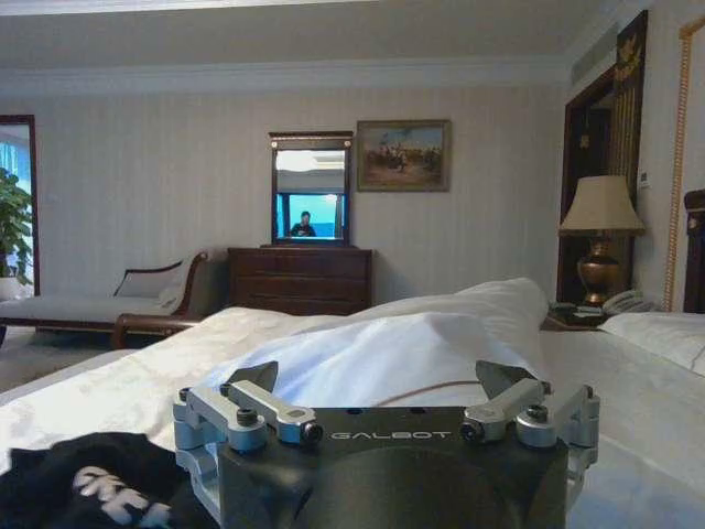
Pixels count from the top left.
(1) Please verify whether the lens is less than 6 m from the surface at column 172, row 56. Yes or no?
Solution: yes
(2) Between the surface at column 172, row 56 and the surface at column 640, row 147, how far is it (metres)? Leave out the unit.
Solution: 3.44
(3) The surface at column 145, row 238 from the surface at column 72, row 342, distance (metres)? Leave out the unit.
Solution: 1.06
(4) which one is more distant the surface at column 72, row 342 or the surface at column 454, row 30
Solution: surface at column 72, row 342
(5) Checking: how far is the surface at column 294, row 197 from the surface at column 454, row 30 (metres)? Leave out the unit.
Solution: 1.76
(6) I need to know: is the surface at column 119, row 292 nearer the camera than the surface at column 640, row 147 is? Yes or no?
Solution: no
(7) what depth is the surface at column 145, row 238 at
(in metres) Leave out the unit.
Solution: 3.90
